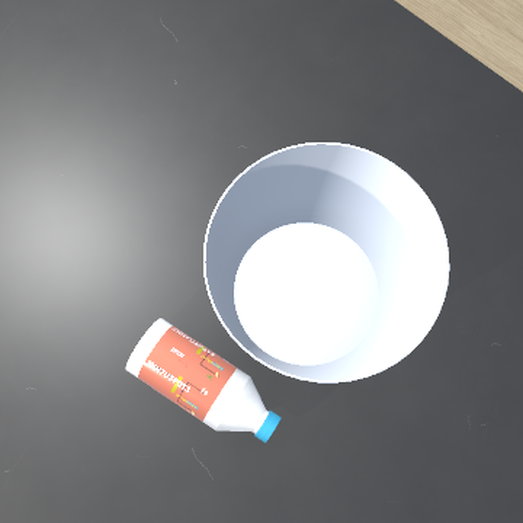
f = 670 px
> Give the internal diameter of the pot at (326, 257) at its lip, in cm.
Approx. 20.2 cm.
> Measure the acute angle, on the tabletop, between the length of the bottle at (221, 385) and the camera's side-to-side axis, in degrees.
Approx. 33 degrees.
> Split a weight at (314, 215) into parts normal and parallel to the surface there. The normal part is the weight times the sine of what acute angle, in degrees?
Approx. 9 degrees.
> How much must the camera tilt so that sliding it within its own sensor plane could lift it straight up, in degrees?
Approx. 78 degrees.
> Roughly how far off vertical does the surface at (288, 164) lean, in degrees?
Approx. 5 degrees.
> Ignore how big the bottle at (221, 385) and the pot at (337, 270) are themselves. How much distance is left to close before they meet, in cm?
Approx. 2.5 cm.
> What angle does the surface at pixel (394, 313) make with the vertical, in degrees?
Approx. 8 degrees.
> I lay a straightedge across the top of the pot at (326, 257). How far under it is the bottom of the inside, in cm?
Approx. 18.1 cm.
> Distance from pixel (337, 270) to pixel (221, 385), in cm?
Approx. 18.9 cm.
